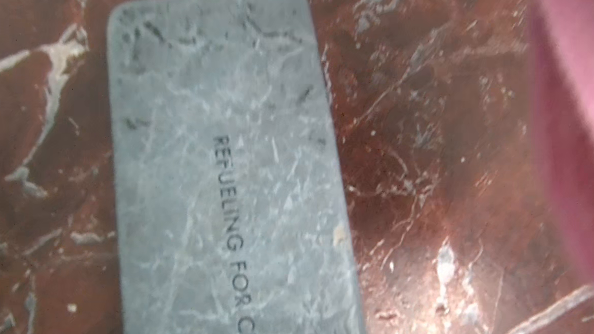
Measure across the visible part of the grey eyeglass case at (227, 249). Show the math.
Actual size ≈ 6.4 cm
Opposite edges: (119, 260), (351, 238)
Size in pixels = √((351 − 119)² + (260 − 238)²) = 233 px
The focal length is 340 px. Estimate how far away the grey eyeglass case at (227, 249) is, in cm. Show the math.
Distance from the camera = focal length × actual size / size in pixels = 340 × 6.4 / 233 = 9.3 cm
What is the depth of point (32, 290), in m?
0.12
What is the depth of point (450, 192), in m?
0.14
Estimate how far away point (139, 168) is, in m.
0.10
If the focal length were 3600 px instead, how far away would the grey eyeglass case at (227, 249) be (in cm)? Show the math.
Distance from the camera = focal length × actual size / size in pixels = 3600 × 6.4 / 233 = 98.9 cm
